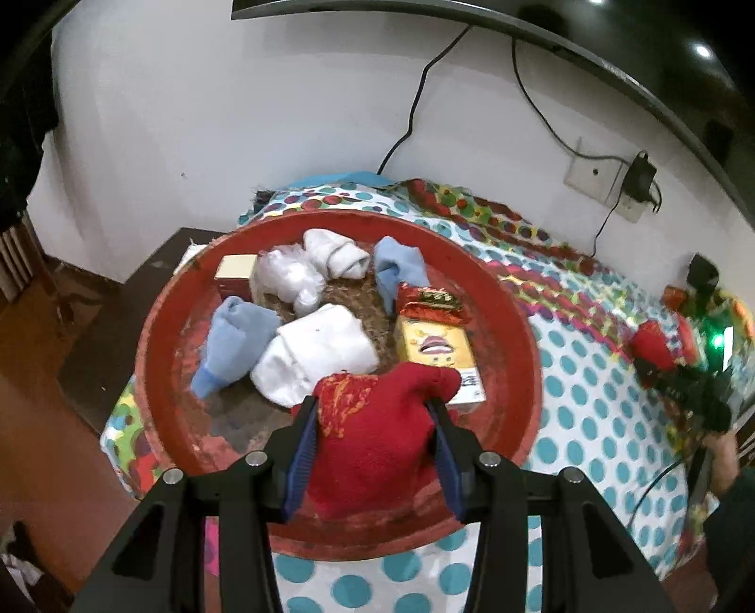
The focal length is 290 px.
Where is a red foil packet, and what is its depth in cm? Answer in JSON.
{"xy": [439, 305], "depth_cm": 21.7}
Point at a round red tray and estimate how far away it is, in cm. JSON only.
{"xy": [197, 437], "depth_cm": 16.9}
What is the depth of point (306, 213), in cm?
30.1
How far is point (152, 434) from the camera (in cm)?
13.0
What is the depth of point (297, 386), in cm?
17.9
